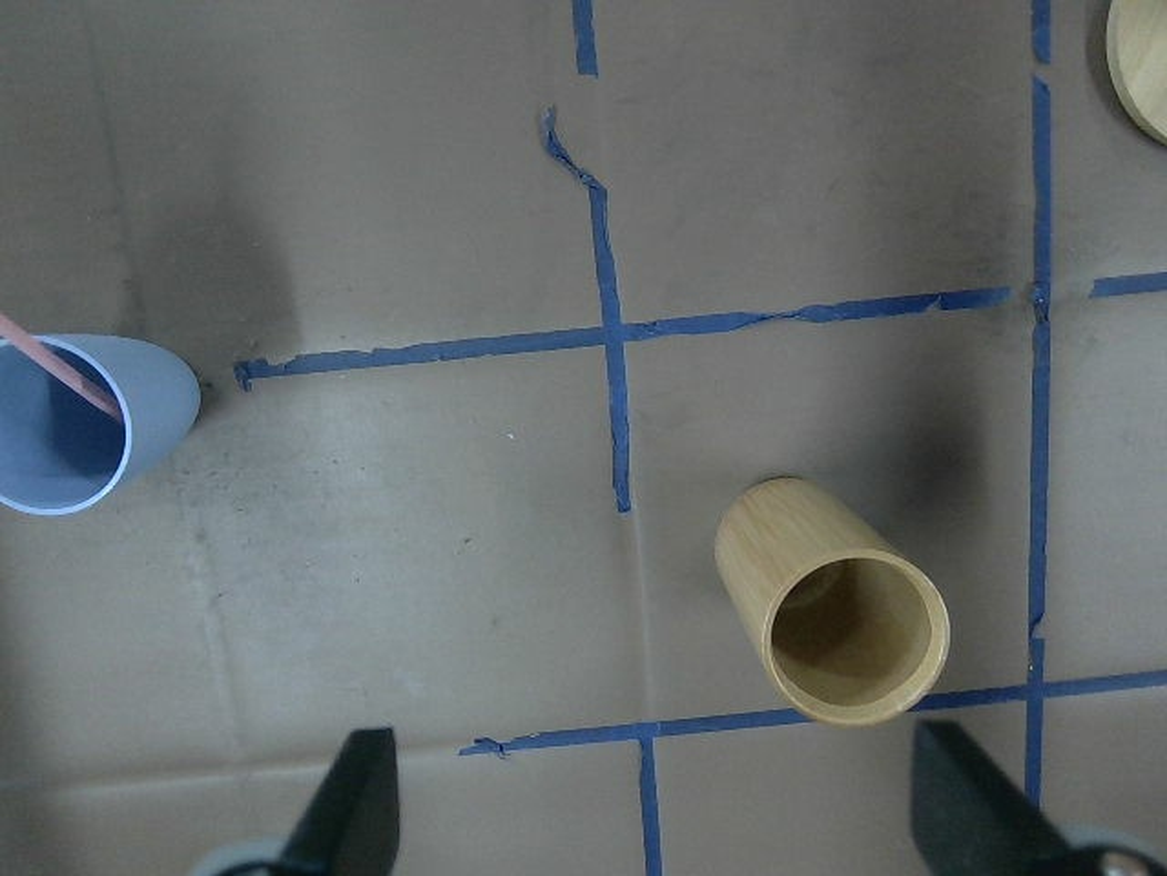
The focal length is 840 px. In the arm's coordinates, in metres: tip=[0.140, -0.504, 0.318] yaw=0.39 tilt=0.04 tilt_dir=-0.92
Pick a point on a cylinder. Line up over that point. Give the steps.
Cylinder: at (845, 621)
Spot straight below the gripper: (604, 465)
Gap right in the picture ≈ 0.127 m
Gap up in the picture ≈ -0.081 m
Picture right, in the arm's axes = (cos(yaw), sin(yaw)) = (cos(0.39), sin(0.39)) = (0.925, 0.380)
Picture up, in the arm's axes = (-sin(yaw), cos(yaw)) = (-0.380, 0.925)
Move = gap right × picture right + gap up × picture up = 0.127 × (0.925, 0.380) + (-0.081) × (-0.380, 0.925) = (0.148, -0.027) m
Goal = tip + move = (0.140, -0.504) + (0.148, -0.027) = (0.288, -0.531) m
Length of the move = √(0.148² + (-0.027)²) = 0.150 m
Lined up before the move (within 0.02 m)? 0.150 ≥ 0.02, so no
